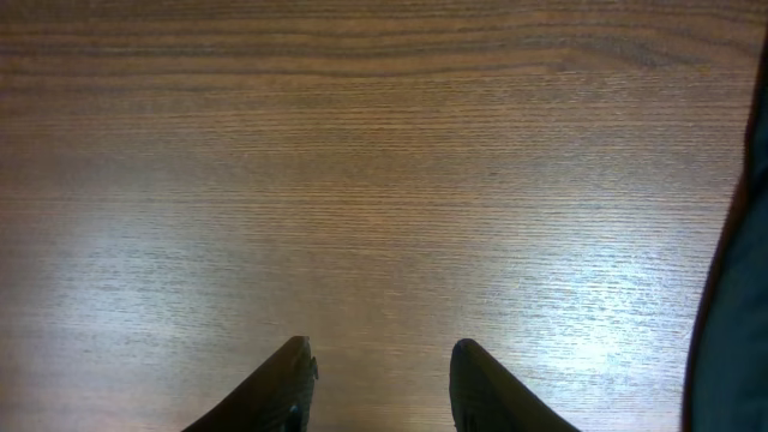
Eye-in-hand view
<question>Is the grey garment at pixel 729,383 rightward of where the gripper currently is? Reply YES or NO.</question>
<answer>YES.</answer>
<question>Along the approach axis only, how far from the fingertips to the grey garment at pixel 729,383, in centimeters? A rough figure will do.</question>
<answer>10 cm.</answer>
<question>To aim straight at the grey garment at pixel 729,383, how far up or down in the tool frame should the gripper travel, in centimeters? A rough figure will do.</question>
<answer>Down by 12 cm.</answer>
